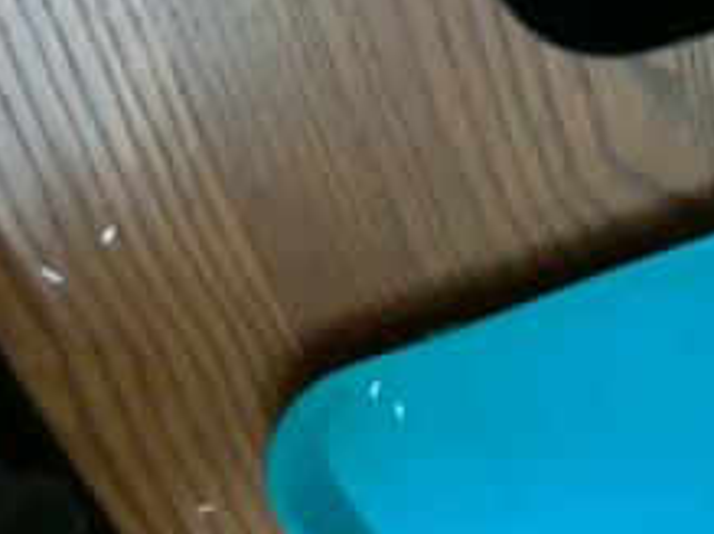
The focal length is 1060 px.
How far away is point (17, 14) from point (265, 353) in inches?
4.40

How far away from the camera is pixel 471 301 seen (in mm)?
296

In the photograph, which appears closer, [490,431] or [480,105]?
[480,105]

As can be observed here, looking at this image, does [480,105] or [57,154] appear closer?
[480,105]

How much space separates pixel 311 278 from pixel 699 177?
0.356 feet

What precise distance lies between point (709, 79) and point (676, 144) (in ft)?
0.065

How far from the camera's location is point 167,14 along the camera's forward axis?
0.262 metres

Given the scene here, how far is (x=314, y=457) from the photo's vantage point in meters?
0.331

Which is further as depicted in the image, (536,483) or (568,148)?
(536,483)

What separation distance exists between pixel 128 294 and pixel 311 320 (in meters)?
0.050

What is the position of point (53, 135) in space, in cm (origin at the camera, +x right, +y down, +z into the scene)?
(-7.4, -3.4, 28.6)

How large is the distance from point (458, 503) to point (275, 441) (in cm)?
6.3

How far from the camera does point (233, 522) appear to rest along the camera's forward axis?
0.360 metres

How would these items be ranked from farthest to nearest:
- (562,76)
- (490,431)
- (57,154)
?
(490,431) > (57,154) > (562,76)

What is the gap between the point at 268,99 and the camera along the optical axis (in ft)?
0.887

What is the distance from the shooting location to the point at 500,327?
11.35 inches

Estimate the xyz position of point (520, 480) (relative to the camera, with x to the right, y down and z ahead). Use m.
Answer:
(0.051, 0.065, 0.329)

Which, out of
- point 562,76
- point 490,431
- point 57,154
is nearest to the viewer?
point 562,76

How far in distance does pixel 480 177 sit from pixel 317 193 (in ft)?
0.140

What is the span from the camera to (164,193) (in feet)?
0.957

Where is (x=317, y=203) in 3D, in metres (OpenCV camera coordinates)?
(-0.009, -0.017, 0.285)

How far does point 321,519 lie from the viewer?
1.115 ft

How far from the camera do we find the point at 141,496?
0.358 meters
